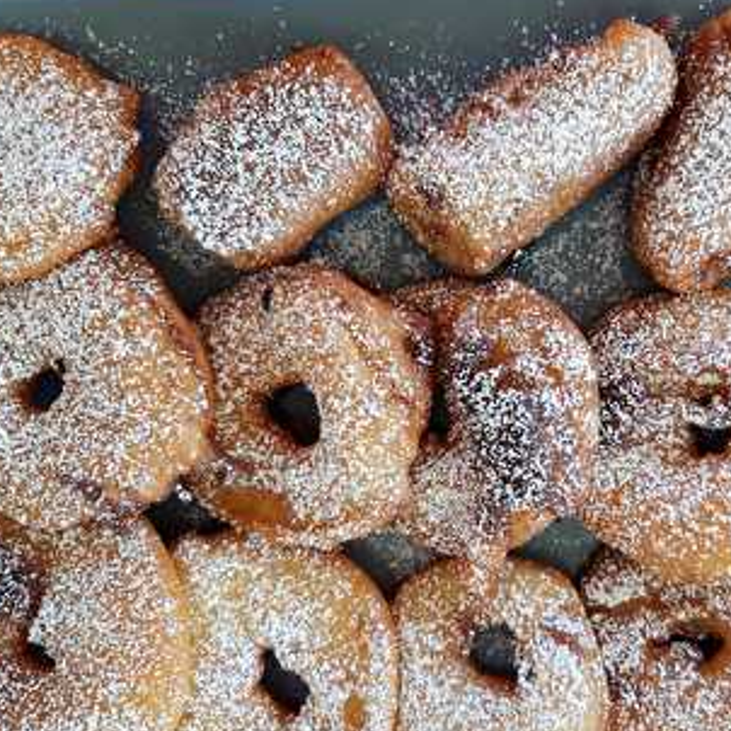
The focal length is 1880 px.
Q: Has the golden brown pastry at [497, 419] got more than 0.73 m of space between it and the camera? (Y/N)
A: N
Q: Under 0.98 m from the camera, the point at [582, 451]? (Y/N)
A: Y
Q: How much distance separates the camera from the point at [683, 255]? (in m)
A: 0.522
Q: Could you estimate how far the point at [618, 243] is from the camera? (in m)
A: 0.542
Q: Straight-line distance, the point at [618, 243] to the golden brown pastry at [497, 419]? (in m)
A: 0.071
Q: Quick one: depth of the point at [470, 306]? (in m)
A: 0.520
